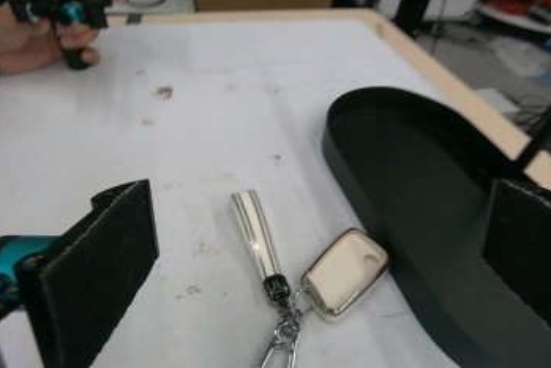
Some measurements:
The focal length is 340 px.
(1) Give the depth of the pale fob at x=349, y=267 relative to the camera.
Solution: 23.5 cm
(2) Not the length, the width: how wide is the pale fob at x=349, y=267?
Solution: 3.7 cm
